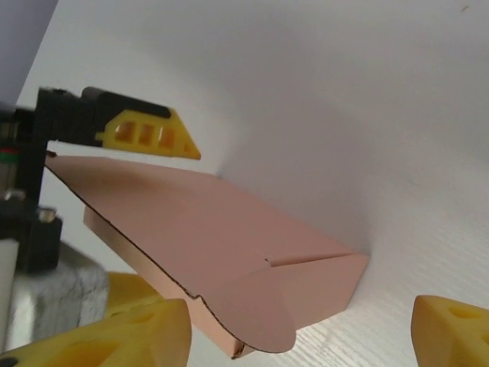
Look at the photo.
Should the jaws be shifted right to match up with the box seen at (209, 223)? no
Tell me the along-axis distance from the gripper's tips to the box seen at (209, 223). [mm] 89
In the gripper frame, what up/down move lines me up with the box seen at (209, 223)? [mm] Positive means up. -31
